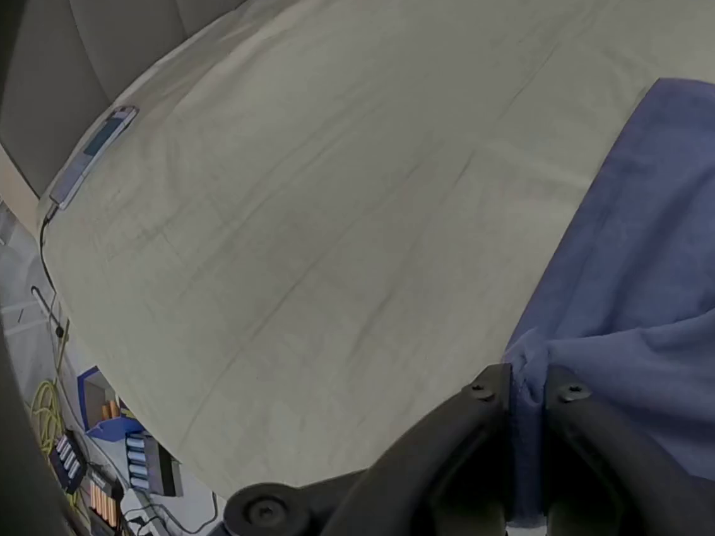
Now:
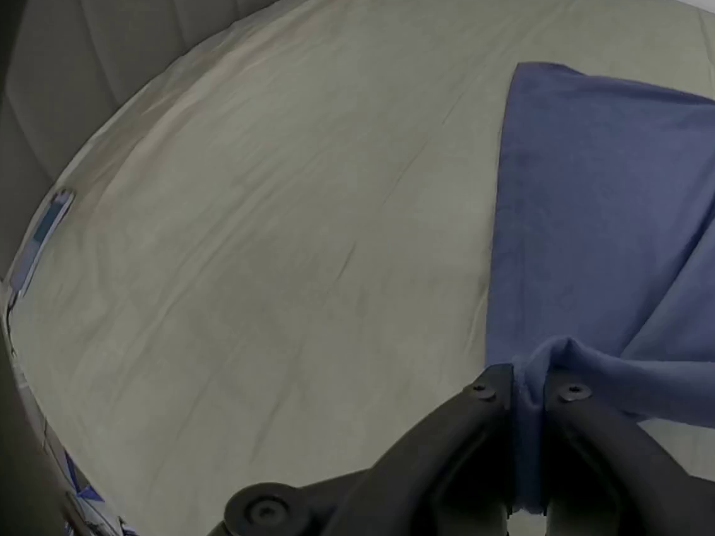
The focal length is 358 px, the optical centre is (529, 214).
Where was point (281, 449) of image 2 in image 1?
[388, 340]
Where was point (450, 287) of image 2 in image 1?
[564, 198]
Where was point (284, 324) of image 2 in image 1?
[398, 219]
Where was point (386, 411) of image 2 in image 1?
[507, 302]
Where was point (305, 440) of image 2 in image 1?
[416, 330]
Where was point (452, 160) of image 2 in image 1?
[555, 97]
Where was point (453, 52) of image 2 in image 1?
[541, 11]
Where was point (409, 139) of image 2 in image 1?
[513, 76]
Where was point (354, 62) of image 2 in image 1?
[447, 9]
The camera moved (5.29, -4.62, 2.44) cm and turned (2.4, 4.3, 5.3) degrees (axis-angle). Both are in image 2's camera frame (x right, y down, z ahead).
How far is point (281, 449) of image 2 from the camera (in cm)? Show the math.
Match in image 1: (388, 340)
Lens distortion: too large to triangulate
Depth ≈ 12.9 cm
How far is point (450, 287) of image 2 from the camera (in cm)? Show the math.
Match in image 1: (564, 198)
Lens distortion: small
Corrected for the turn = (564, 198) rotated by (-2.4, -4.3, -5.3) degrees = (536, 211)
Disparity in x = 536 − 450 = 86 px
Pixels from centre = 536 − 529 = 7 px
Depth = (focal length × move right − pixels from centre × move ahead) ÷ disparity = (358 × 5.29 − 7 × 2.44) ÷ 86 = (1893.82 − 17.08) ÷ 86 = 1876.74 ÷ 86 = 21.8 cm
